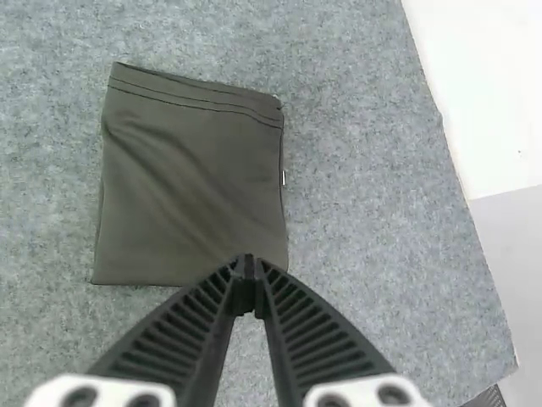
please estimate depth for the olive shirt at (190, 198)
Looking through the camera, the olive shirt at (190, 198) is about 314 millimetres away.
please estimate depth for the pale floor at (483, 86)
Looking through the camera, the pale floor at (483, 86) is about 407 millimetres away.
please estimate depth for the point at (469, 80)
Looking through the camera, the point at (469, 80) is about 418 millimetres away.
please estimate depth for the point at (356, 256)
Looking through the camera, the point at (356, 256) is about 381 millimetres away.
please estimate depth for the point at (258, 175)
Looking through the camera, the point at (258, 175) is about 330 millimetres away.
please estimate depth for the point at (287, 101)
Looking through the camera, the point at (287, 101) is about 380 millimetres away.
